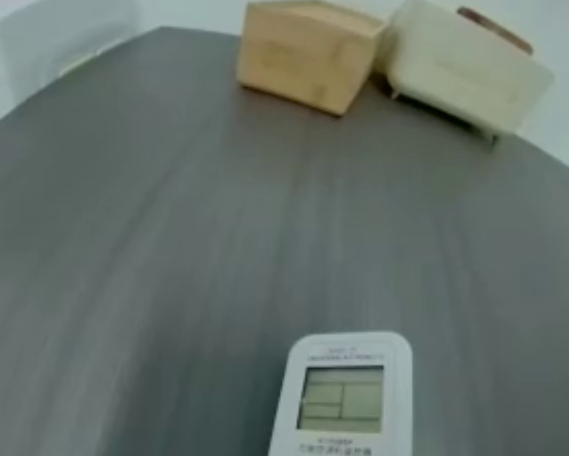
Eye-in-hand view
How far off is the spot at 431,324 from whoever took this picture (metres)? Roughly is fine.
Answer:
Depth: 0.15 m.
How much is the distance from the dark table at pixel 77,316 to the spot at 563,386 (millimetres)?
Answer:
About 279 mm apart.
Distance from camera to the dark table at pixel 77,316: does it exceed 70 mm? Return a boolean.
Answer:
True
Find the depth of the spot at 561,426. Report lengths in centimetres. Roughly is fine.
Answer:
Approximately 11 cm.
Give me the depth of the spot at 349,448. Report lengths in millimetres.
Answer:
78 mm, roughly.
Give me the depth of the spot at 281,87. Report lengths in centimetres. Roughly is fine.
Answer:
The spot at 281,87 sits about 32 cm away.
